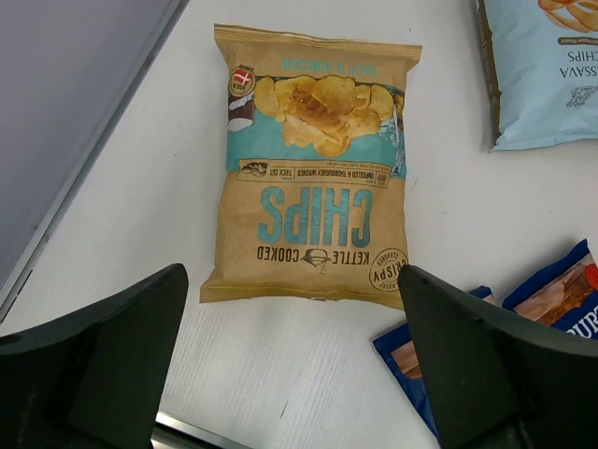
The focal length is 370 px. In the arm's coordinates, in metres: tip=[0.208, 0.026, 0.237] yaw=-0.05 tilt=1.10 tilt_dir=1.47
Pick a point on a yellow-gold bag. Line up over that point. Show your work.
Yellow-gold bag: at (312, 215)
Spot straight below the gripper: (277, 297)
Offset right in the picture ≈ 0.028 m
Offset up in the picture ≈ 0.073 m
Picture right, in the arm's axes = (cos(yaw), sin(yaw)) = (cos(-0.05), sin(-0.05)) = (0.999, -0.050)
Picture up, in the arm's axes = (-sin(yaw), cos(yaw)) = (0.050, 0.999)
Move = offset right · picture right + offset up · picture up = 0.028 · (0.999, -0.050) + 0.073 · (0.050, 0.999) = (0.032, 0.072) m
New position = tip + move = (0.208, 0.026) + (0.032, 0.072) = (0.240, 0.098) m
Distance to move = √(0.032² + 0.072²) = 0.079 m
Lined up before moving (within 0.02 m)? 0.079 ≥ 0.02, so no
